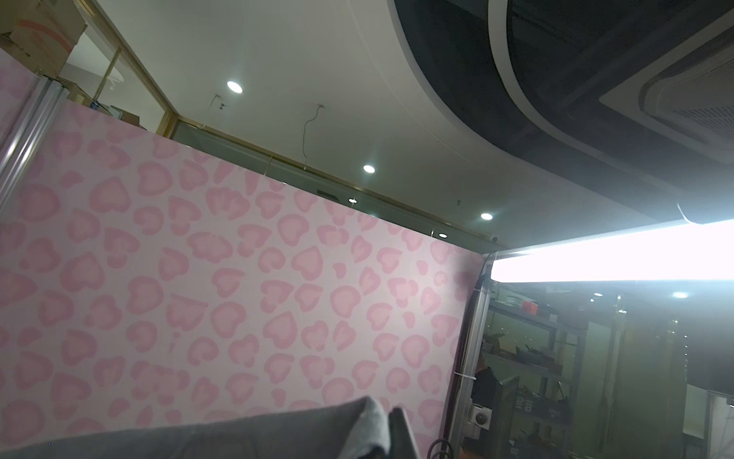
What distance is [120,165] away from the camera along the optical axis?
2.338ft

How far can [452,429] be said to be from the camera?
0.72 m

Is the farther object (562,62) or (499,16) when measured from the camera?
(562,62)

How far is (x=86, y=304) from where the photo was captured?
0.66 m

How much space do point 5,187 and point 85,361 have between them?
0.34 metres

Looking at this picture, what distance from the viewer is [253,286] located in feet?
2.38

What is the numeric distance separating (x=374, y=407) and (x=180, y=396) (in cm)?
74.2

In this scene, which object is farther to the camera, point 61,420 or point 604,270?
point 61,420

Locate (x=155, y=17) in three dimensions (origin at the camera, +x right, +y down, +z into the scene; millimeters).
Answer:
(-1394, -1309, 2267)

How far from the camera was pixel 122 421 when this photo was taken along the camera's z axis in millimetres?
641

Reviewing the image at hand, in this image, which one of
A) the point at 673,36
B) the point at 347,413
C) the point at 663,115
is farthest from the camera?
the point at 663,115

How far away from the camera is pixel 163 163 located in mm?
731

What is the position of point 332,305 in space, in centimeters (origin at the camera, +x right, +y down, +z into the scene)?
(-8.0, 16.7, 75.4)

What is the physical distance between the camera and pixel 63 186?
2.247 ft

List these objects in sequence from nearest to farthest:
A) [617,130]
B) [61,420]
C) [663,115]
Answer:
[61,420] → [663,115] → [617,130]

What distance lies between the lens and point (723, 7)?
126.5 centimetres

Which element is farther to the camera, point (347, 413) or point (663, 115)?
point (663, 115)

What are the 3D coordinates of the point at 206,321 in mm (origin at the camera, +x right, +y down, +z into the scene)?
(-338, 185, 698)

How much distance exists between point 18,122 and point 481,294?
39.95 inches

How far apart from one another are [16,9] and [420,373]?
2.30m

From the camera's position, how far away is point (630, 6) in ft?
5.50

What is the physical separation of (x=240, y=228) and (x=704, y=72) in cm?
205.3

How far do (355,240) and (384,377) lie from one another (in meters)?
0.31
